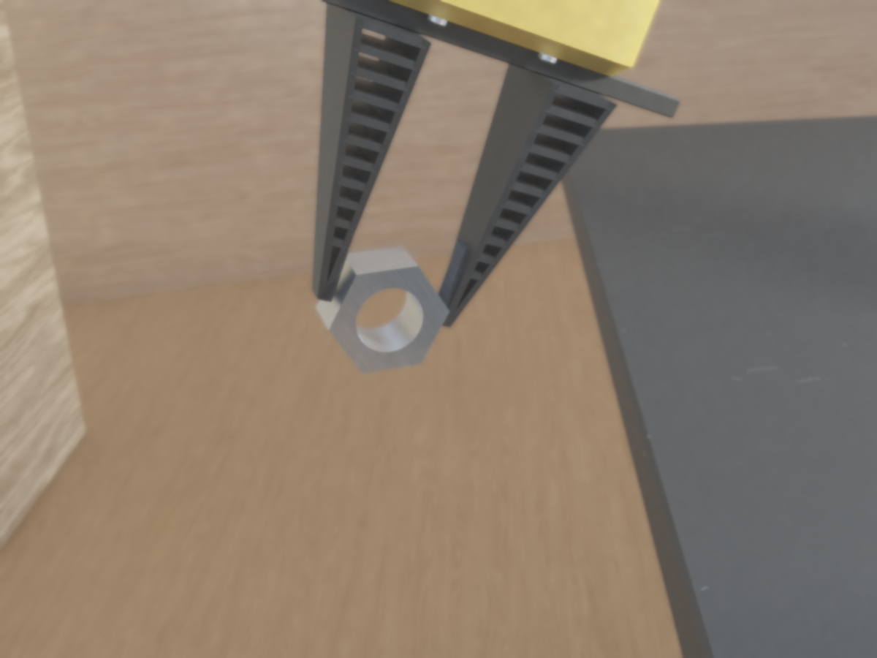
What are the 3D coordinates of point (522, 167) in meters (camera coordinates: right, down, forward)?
(0.024, -0.046, 0.316)

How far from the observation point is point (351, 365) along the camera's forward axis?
7.115 feet

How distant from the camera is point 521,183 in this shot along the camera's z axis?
1.047 ft

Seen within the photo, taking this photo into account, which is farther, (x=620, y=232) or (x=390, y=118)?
(x=620, y=232)

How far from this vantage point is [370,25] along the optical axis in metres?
0.28

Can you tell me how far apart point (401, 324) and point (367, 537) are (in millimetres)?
1289

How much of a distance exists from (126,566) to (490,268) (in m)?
1.35

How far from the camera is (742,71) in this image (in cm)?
282.2

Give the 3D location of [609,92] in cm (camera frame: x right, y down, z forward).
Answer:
(5.0, -6.8, 32.3)

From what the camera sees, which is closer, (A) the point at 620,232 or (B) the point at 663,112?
(B) the point at 663,112

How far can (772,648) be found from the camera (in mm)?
306

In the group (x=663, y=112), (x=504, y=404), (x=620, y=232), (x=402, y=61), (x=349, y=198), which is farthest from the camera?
(x=504, y=404)

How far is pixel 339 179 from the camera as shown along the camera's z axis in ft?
0.99

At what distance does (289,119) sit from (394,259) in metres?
2.32

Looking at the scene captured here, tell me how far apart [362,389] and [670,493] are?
1.69 metres

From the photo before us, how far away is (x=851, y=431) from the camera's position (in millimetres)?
420

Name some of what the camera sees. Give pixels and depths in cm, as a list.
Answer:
- nut (400, 333): 33.9 cm

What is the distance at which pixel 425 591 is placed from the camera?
1463 millimetres
